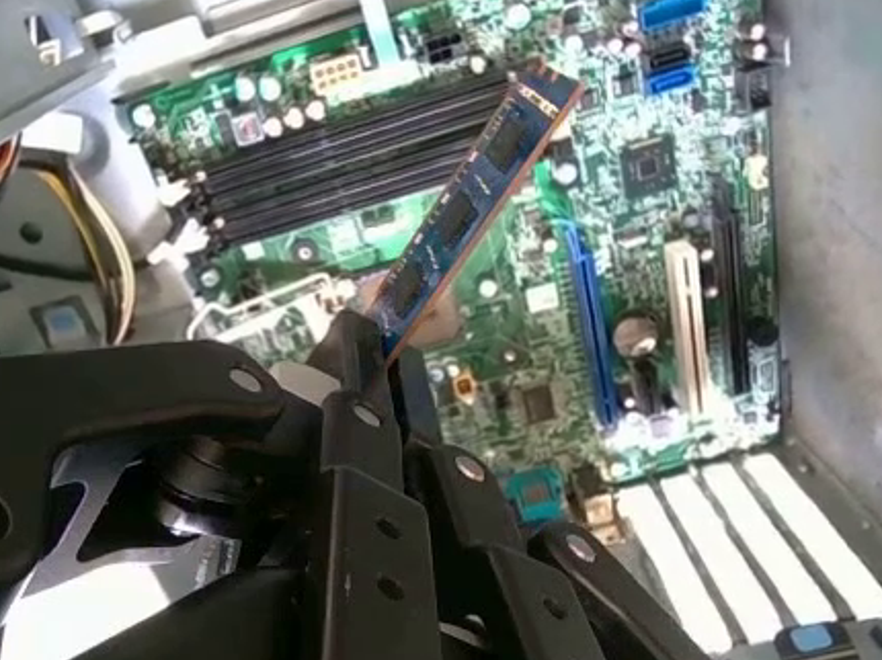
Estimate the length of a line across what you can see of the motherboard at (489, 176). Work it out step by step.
True span ≈ 23.3 cm
Edges: (436, 1), (585, 493)
Apparent span = √((585 − 436)² + (493 − 1)²) = 514 px
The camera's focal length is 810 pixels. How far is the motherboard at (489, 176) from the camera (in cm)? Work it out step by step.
Depth = focal length × true span ÷ apparent span = 810 × 23.3 ÷ 514 = 36.7 cm
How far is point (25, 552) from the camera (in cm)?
7.0
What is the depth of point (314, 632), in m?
0.075
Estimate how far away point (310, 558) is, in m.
0.087
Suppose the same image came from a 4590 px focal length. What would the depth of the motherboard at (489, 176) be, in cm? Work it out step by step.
Depth = focal length × true span ÷ apparent span = 4590 × 23.3 ÷ 514 = 208.1 cm
